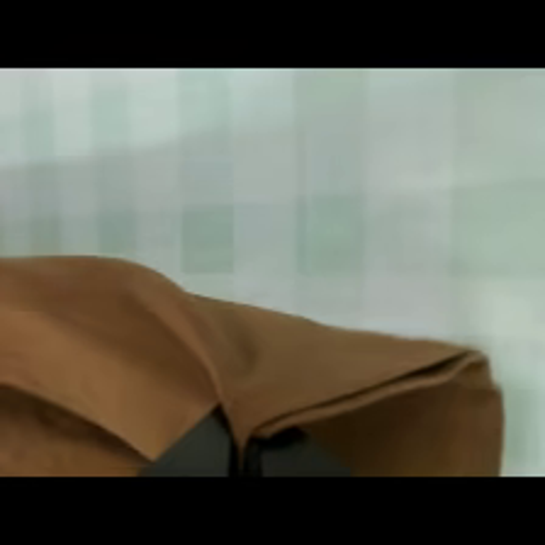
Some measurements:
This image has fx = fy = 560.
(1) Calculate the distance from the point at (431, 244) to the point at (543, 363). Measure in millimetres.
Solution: roughly 69 millimetres
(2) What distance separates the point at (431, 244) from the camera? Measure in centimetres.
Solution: roughly 25.8 centimetres
